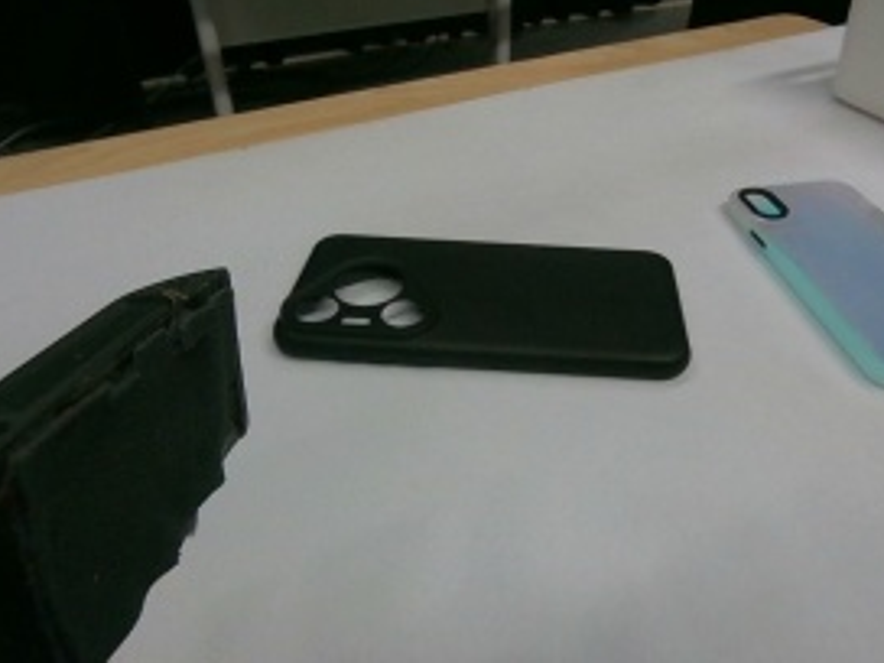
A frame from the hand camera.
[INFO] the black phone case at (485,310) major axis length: 16.1 centimeters.
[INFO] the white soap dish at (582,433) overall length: Not in this picture.
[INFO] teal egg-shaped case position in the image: Not in view.
